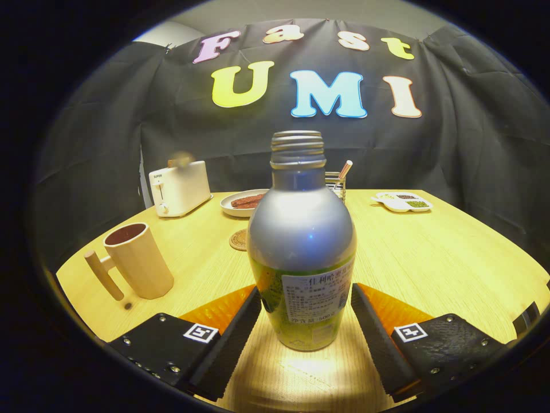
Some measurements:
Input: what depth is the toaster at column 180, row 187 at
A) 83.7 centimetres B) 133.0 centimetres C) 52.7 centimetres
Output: C
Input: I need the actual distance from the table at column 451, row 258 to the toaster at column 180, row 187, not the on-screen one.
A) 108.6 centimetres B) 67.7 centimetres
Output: B
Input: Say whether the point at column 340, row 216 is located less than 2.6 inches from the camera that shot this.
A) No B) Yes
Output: A
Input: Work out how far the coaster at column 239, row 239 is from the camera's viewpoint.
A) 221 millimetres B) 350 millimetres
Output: B
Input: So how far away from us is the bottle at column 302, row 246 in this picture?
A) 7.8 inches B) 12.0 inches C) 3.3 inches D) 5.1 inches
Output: C
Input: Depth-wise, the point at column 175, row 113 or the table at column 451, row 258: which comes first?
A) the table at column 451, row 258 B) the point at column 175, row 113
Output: A
